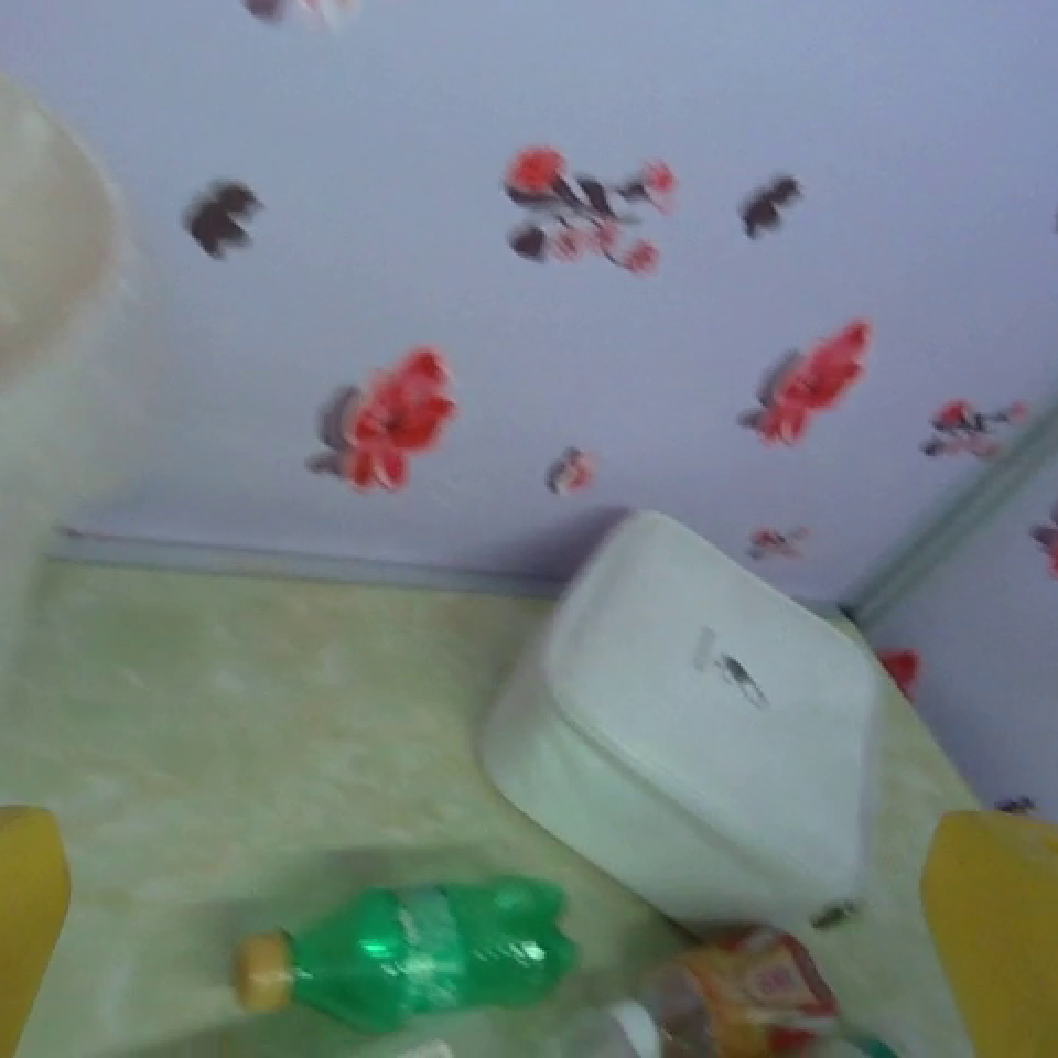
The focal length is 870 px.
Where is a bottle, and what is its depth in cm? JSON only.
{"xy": [402, 953], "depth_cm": 37.7}
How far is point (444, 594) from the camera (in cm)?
64.9
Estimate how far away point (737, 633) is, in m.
0.609
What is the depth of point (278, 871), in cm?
44.1
